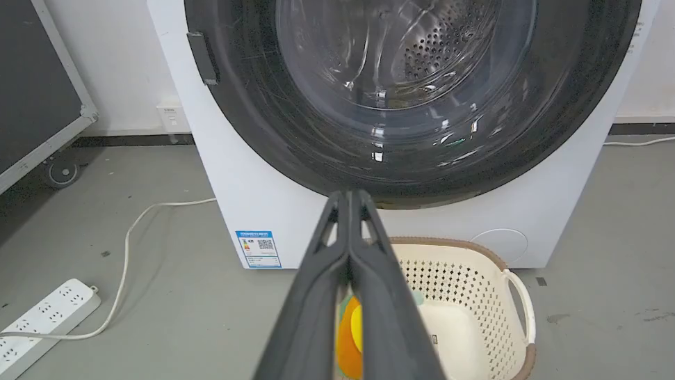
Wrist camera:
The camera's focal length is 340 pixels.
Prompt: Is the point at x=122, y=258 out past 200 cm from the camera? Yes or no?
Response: No

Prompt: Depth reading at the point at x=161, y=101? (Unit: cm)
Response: Seen from the camera, the point at x=161, y=101 lies at a depth of 111.2 cm.

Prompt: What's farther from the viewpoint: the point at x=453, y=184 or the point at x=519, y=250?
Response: In terms of distance to the camera, between the point at x=453, y=184 and the point at x=519, y=250 the larger belongs to the point at x=519, y=250.

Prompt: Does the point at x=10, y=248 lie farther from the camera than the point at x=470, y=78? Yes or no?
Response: Yes

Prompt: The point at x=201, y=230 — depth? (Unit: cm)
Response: The range from the camera to the point at x=201, y=230 is 87.2 cm.

